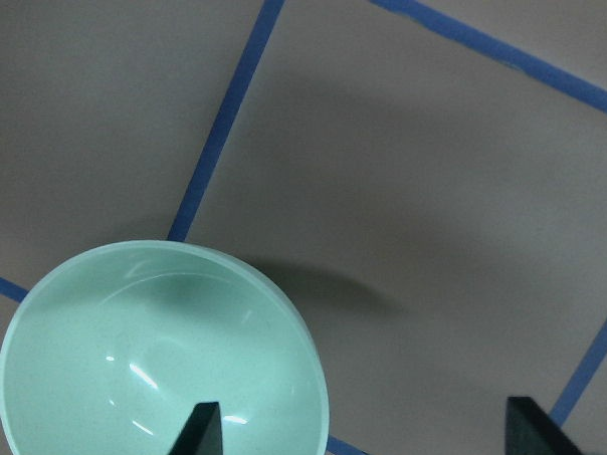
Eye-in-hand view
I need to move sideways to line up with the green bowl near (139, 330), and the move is 11 cm left.
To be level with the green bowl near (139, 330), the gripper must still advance 9 cm.
